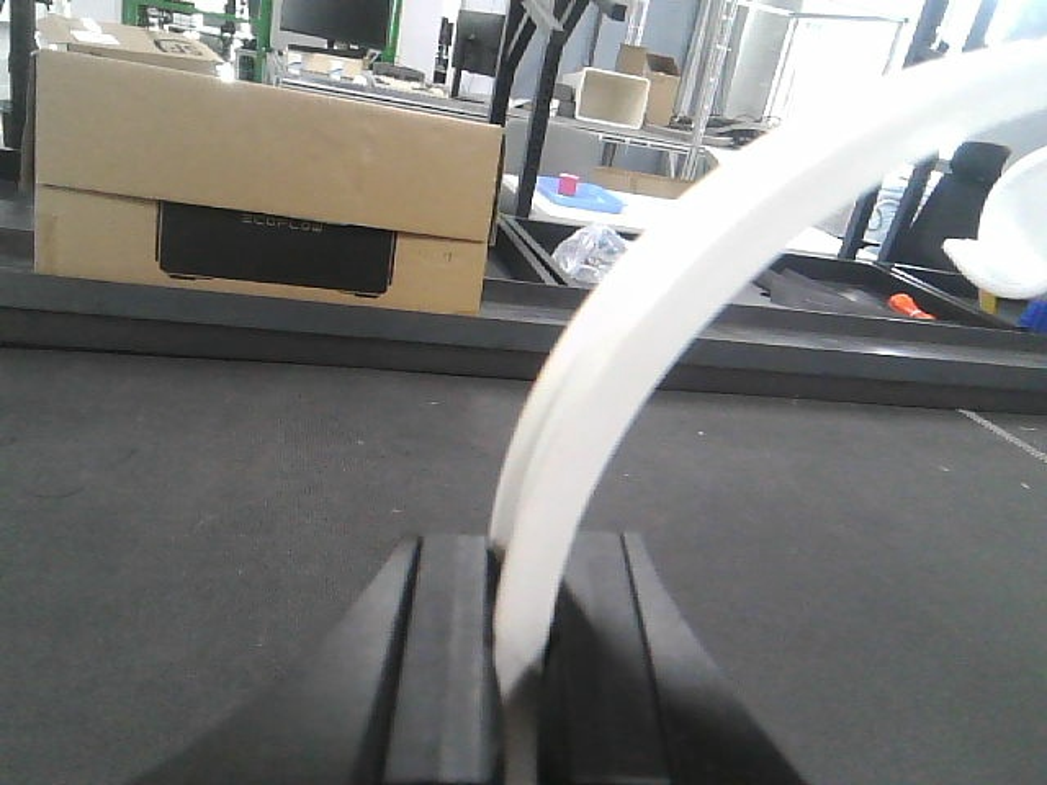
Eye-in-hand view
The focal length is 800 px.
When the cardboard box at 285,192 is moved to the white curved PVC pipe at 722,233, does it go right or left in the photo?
Right.
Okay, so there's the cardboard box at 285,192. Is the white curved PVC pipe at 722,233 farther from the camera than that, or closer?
Closer.
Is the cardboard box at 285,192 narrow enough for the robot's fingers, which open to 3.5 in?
No.
